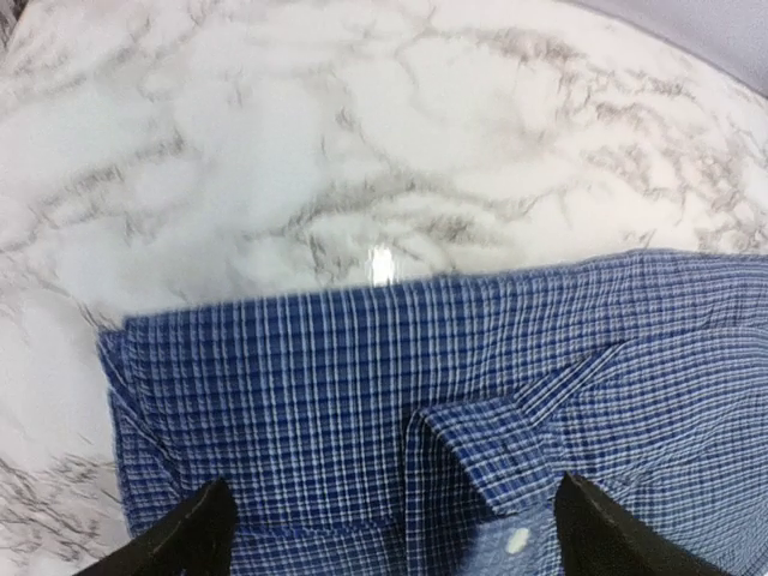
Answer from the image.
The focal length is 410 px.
Counting only the direction the gripper points, the cloth at (390,429) is ahead of the jaw tips by 6 centimeters.
